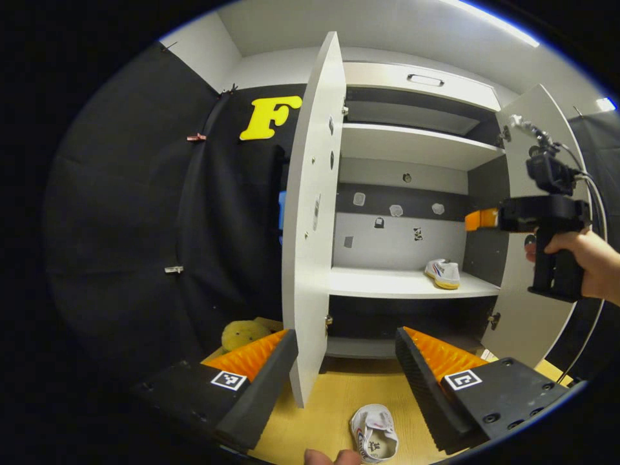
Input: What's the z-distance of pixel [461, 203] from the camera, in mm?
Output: 612
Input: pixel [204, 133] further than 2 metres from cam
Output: No
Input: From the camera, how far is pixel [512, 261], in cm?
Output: 31.6
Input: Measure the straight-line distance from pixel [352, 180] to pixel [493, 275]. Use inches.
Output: 23.3
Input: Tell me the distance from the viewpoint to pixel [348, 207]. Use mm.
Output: 711
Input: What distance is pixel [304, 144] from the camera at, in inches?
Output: 8.0
